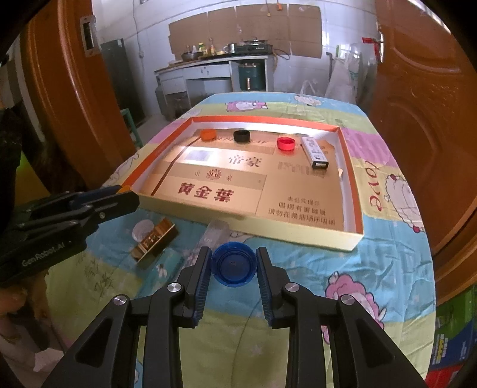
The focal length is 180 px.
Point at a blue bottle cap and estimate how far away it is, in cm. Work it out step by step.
Position in the image: (234, 264)
Endpoints: (234, 241), (234, 287)
Apparent size = 287 − 241 = 46 px
True size ≈ 2.9 cm
Depth = focal length × true size / apparent size = 180 × 2.9 / 46 = 11.3 cm
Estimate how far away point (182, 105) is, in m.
1.820
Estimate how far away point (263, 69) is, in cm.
134.8
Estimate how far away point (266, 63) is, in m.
1.203
